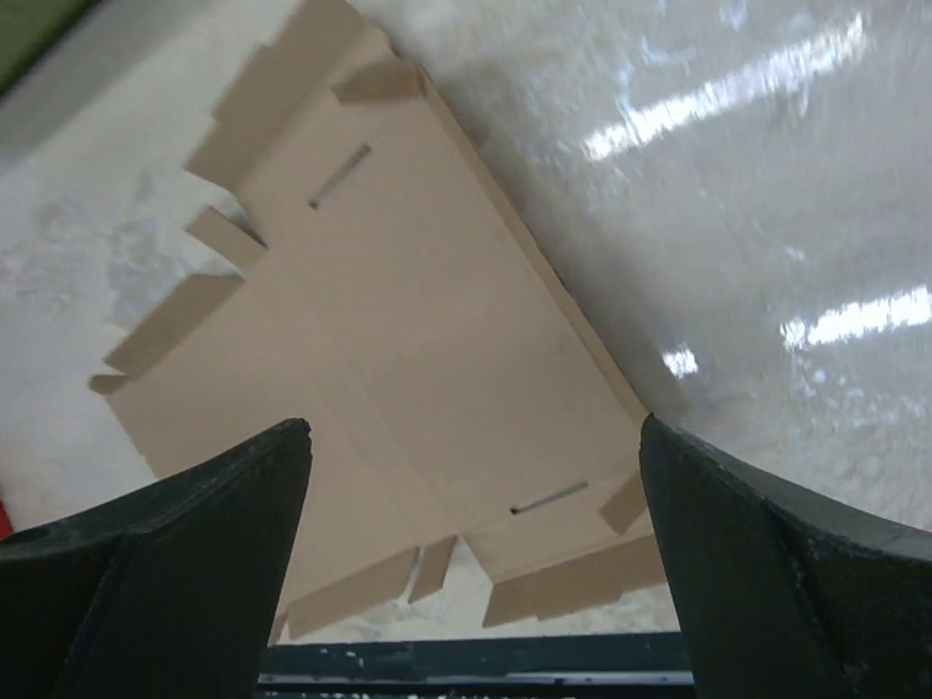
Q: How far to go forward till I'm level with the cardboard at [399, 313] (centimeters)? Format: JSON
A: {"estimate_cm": 13.1}
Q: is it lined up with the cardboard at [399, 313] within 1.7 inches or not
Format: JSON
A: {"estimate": false}
